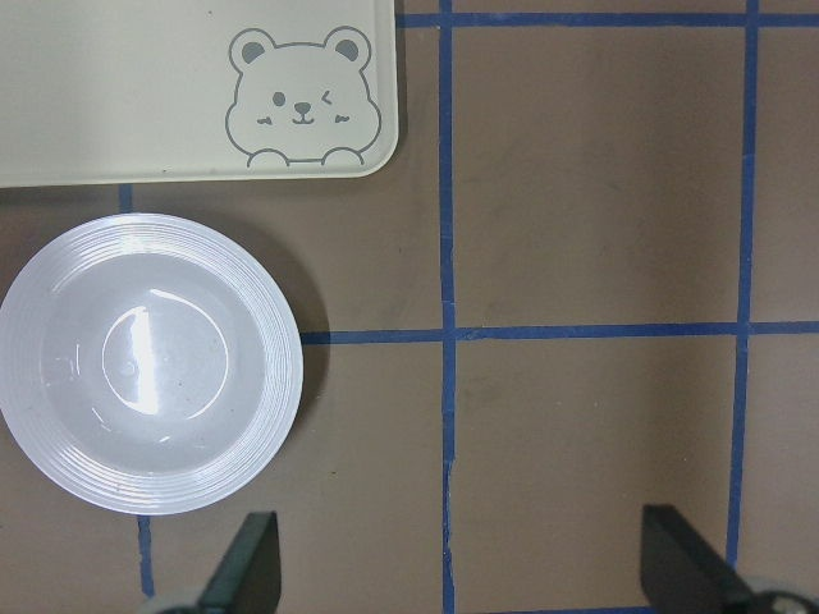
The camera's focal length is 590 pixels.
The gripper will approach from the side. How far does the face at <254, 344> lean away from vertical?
Around 54 degrees
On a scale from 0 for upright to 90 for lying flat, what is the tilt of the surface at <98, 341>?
Around 75 degrees
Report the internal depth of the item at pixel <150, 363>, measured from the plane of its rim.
Around 2.6 centimetres
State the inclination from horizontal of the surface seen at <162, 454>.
Around 28 degrees
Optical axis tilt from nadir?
Around 6 degrees
